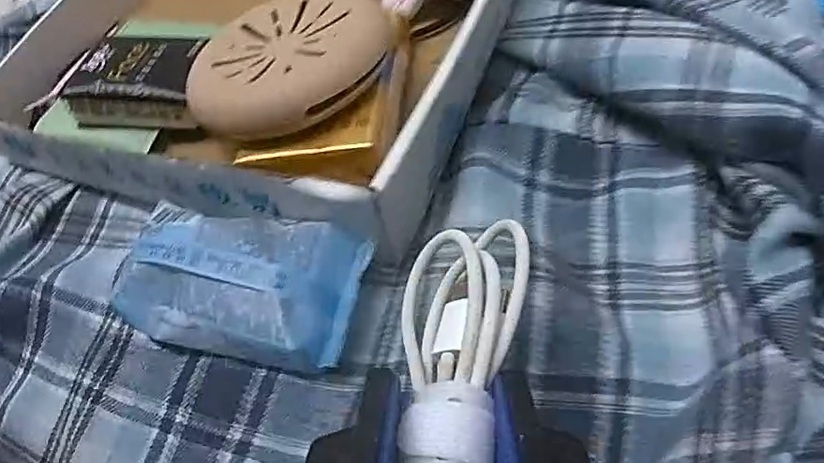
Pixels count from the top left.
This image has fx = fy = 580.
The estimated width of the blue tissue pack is 4.2 cm.
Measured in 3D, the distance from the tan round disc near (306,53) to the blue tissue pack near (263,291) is 8.8 cm.
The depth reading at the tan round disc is 19.2 cm.
